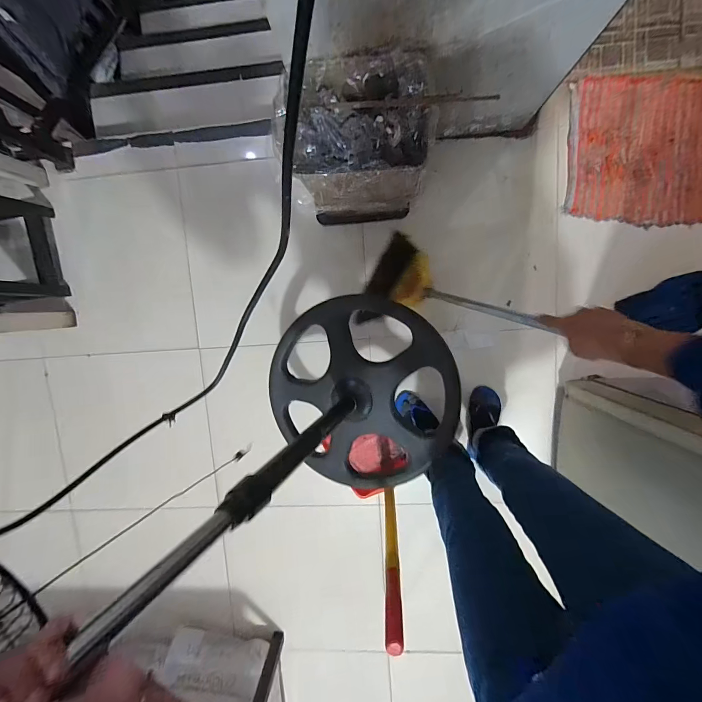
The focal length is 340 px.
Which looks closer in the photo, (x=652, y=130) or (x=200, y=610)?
(x=652, y=130)

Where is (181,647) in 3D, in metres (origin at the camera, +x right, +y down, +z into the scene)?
(-0.620, 1.084, 1.231)

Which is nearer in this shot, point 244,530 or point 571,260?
point 571,260

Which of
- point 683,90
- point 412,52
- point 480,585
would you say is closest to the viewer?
point 480,585

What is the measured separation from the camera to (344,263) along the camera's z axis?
113.1 centimetres

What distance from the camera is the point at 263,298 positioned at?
1.16 meters

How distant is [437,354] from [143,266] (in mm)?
1053

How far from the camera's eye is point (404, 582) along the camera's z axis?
1442 mm

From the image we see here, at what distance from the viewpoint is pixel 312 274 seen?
1.14 metres

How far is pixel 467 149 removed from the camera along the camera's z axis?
107.1 cm

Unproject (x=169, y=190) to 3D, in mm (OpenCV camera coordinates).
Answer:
(-606, -535, 1127)

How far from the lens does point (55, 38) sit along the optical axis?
41.33 inches

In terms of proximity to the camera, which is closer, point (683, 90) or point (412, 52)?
point (412, 52)

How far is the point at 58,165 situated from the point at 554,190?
1674mm

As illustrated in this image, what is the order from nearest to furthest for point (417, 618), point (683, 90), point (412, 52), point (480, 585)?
1. point (480, 585)
2. point (412, 52)
3. point (683, 90)
4. point (417, 618)

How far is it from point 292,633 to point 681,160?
214.4 cm

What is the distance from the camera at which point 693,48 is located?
0.97 metres

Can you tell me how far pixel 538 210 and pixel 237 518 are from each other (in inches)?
46.33

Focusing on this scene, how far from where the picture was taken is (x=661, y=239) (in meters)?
1.05

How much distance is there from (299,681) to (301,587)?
0.31 m

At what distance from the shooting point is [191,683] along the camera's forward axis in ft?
3.97

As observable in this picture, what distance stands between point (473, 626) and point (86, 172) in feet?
5.51

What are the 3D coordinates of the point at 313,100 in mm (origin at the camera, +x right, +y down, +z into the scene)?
(-79, -528, 711)
